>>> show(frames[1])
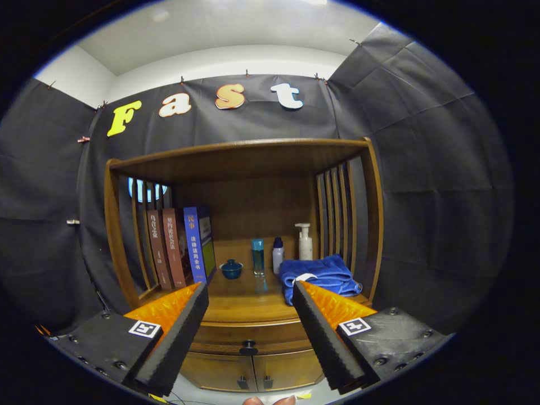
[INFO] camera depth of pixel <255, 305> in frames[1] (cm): 35.1
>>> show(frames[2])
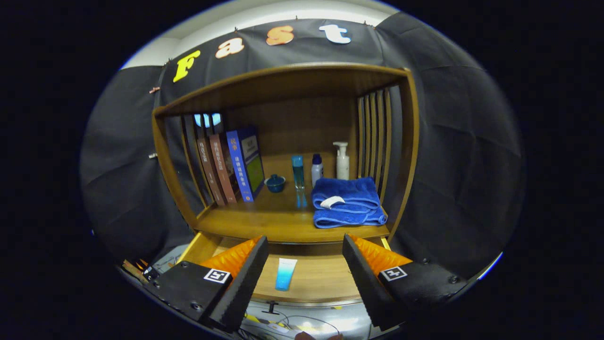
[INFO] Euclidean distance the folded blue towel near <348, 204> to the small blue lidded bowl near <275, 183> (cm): 27.4
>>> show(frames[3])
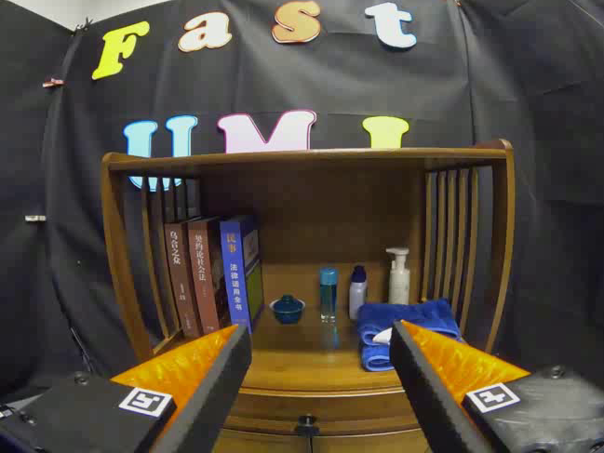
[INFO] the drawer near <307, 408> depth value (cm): 37.8
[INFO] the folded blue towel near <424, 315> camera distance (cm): 49.3
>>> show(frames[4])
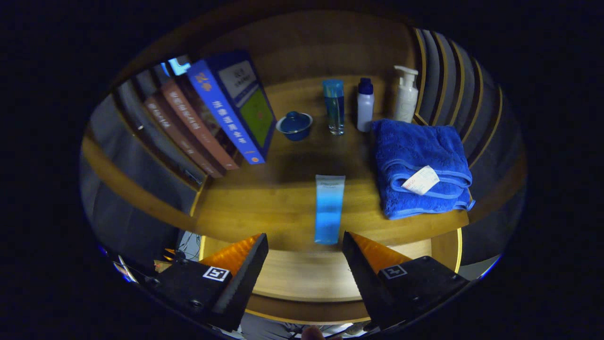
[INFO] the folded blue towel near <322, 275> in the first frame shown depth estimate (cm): 36.7
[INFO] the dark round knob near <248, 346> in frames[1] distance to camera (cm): 26.6
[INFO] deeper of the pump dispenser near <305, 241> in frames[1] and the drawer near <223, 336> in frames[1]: pump dispenser
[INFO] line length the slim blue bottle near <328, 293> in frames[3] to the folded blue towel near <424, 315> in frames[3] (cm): 20.1
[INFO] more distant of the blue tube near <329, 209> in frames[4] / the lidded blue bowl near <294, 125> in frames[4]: lidded blue bowl
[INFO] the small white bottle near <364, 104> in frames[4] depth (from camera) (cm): 22.8
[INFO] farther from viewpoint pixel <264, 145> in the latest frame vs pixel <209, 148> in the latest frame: pixel <264, 145> in the latest frame
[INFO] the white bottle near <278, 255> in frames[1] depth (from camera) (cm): 53.8
